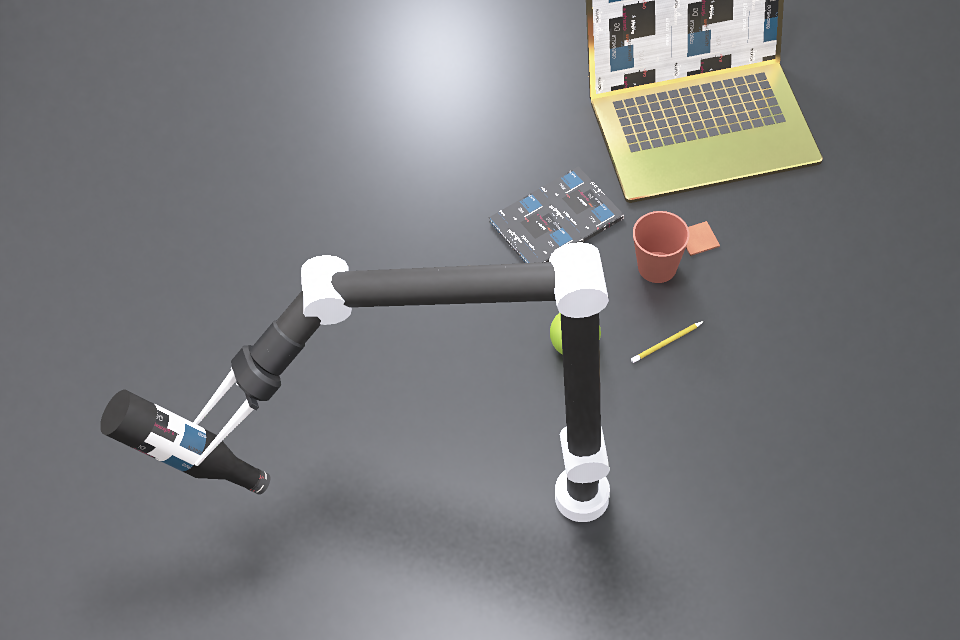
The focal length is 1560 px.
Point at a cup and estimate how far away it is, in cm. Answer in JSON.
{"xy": [659, 245], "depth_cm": 241.7}
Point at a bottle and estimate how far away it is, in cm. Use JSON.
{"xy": [175, 441], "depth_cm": 191.0}
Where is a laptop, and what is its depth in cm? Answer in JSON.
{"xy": [693, 94], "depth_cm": 259.2}
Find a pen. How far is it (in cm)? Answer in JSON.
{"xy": [665, 342], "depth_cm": 233.2}
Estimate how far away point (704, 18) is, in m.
2.533
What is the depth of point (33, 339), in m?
2.378
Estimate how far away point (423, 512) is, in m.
2.198
